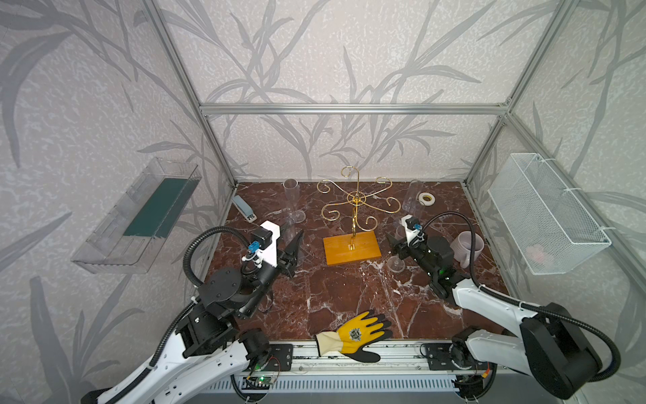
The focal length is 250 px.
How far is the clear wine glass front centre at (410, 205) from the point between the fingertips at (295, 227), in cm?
57.6
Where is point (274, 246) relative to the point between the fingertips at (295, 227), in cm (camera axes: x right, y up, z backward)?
-2.1, -2.7, 10.6
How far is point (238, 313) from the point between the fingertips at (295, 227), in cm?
20.8
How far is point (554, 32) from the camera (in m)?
0.760
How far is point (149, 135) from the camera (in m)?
0.744
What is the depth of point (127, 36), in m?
0.666
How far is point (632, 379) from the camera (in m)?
0.579
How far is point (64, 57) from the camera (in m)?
0.514
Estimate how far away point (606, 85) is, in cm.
64.0
